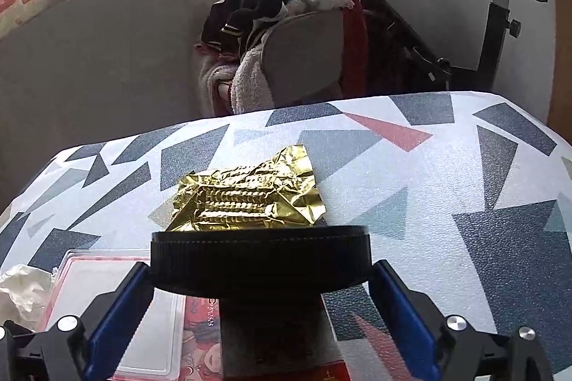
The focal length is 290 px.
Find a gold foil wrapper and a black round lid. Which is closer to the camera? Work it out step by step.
Gold foil wrapper: pixel (248, 199), depth ~ 22.6 cm
Black round lid: pixel (260, 257), depth ~ 8.2 cm
Comparison: 8.2 < 22.6
Answer: black round lid
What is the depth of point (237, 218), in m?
0.219
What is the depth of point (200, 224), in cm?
22.9
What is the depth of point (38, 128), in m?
0.946
